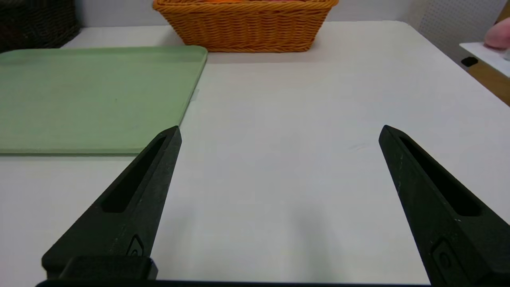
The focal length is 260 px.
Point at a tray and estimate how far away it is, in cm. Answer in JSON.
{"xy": [92, 95], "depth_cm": 36.3}
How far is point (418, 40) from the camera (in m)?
0.49
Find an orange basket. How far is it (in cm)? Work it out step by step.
Pixel: (245, 29)
Opposite edges: (172, 26), (321, 26)
Size in the image = 321 - 172 = 149 px
Real size ≈ 24.3 cm
Depth = focal length × real size / size in the image = 260 × 24.3 / 149 = 42.4 cm
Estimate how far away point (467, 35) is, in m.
1.37
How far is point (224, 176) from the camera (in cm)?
24.5
